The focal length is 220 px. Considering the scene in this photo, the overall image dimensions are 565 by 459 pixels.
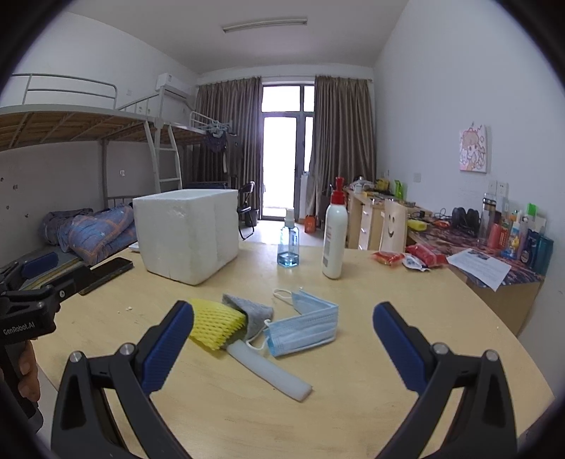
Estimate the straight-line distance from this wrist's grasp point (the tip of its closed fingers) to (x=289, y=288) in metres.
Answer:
0.27

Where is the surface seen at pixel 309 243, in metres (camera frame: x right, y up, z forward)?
(0.367, -0.037, 2.932)

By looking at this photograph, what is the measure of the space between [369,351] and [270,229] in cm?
325.0

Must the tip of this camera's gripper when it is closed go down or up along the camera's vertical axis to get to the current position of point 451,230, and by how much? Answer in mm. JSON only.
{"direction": "up", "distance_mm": 86}

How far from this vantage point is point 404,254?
537 millimetres

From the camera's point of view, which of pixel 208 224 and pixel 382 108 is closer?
pixel 208 224

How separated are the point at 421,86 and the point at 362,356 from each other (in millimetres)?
2335

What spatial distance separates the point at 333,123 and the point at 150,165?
119.22 inches

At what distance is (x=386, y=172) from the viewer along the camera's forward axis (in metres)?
2.78

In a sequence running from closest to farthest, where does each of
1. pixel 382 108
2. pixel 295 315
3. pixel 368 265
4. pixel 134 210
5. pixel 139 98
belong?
1. pixel 295 315
2. pixel 134 210
3. pixel 368 265
4. pixel 139 98
5. pixel 382 108

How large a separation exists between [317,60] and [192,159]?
303.8 centimetres

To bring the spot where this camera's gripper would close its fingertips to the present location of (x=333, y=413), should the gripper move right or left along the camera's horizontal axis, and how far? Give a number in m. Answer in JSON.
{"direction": "right", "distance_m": 0.048}

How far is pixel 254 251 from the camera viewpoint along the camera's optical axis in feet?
1.86

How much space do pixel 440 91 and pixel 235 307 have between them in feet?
6.63

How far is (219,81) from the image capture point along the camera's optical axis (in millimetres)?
3231

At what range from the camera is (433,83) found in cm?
113.8

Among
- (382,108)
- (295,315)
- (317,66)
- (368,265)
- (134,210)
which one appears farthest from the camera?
(317,66)

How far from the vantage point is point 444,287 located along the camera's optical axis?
0.37 meters

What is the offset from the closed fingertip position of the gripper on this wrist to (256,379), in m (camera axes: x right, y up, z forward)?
(-0.030, -0.115, 0.070)

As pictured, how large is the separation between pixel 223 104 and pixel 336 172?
96.14 inches

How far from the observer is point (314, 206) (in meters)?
3.65

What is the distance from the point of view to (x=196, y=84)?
10.697ft

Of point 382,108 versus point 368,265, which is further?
point 382,108

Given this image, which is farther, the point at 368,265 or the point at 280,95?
the point at 280,95

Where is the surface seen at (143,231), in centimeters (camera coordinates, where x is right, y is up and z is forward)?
(-28.6, 1.8, 37.8)

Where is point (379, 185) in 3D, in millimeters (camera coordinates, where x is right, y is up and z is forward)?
(1286, 725, 2621)

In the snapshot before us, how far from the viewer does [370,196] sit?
7.068ft
